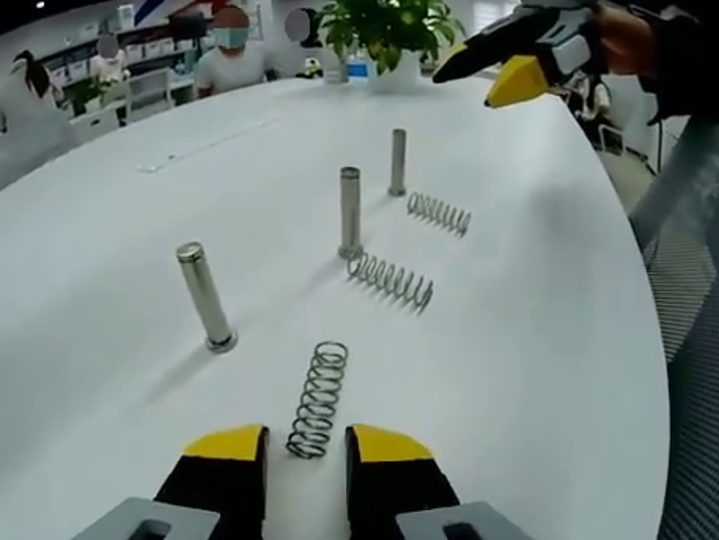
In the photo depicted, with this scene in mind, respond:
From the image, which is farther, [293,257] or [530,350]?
[293,257]

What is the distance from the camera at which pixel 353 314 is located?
178 millimetres

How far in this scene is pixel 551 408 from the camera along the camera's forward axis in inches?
5.10

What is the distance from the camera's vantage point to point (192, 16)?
2.71 m

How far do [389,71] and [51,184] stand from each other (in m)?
0.83

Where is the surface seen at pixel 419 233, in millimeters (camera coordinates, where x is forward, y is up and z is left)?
(243, 27, -45)

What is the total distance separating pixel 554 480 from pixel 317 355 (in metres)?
0.13

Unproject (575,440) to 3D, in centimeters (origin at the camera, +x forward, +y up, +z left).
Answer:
(11.5, -7.6, -10.2)

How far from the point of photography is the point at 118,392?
0.415 feet

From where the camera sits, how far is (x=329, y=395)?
0.453ft

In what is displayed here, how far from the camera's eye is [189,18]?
2.71 m

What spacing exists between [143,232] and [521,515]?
1.070 feet

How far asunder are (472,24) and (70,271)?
5.74 m

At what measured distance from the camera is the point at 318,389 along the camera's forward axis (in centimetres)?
14.0

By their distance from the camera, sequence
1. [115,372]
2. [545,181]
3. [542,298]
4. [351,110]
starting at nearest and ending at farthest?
[115,372] < [542,298] < [545,181] < [351,110]

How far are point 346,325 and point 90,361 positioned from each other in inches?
5.91

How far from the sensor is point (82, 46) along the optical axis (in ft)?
8.91

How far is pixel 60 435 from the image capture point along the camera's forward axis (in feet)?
0.32

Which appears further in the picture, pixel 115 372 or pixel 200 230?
pixel 200 230

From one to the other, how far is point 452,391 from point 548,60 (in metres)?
0.21

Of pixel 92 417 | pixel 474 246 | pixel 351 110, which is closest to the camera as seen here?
pixel 92 417

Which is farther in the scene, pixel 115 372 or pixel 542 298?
pixel 542 298

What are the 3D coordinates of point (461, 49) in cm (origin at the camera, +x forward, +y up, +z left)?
(22.6, 18.2, -9.2)
